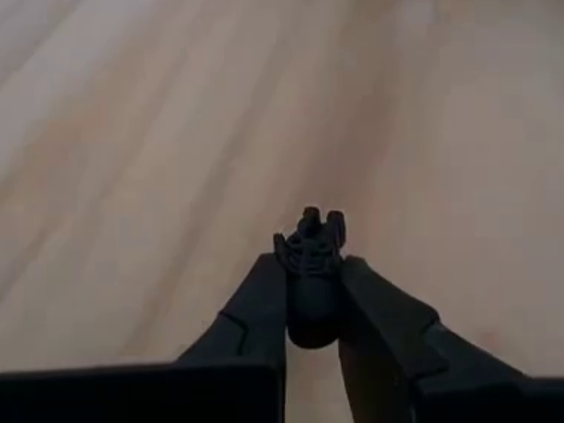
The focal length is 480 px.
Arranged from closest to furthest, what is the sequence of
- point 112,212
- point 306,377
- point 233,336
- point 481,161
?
point 233,336 < point 306,377 < point 112,212 < point 481,161

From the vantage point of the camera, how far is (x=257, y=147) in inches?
6.78

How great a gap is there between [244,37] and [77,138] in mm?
87

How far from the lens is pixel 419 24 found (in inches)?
9.16

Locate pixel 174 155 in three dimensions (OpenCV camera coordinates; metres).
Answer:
(-0.037, -0.019, 0.166)

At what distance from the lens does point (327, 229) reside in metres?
0.12

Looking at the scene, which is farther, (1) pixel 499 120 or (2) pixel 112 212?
(1) pixel 499 120

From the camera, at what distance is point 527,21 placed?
247 mm

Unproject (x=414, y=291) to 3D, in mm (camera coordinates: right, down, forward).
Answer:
(40, 24, 145)

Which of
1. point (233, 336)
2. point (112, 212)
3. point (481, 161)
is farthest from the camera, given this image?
point (481, 161)

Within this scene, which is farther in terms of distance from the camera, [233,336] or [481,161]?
[481,161]

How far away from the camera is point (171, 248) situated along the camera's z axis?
14.4 centimetres

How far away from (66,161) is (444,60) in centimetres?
16.6

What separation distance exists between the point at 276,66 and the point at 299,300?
130 mm

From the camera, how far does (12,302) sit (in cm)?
12.9

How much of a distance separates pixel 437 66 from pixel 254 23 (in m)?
0.09

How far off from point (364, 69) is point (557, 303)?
119mm

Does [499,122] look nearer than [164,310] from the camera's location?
No

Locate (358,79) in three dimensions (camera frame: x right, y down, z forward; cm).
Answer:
(3.2, -5.6, 20.1)

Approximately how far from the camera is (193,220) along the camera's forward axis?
151 millimetres

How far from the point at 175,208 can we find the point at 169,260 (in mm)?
19

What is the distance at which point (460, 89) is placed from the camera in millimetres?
206

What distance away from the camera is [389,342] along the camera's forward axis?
2.85 inches
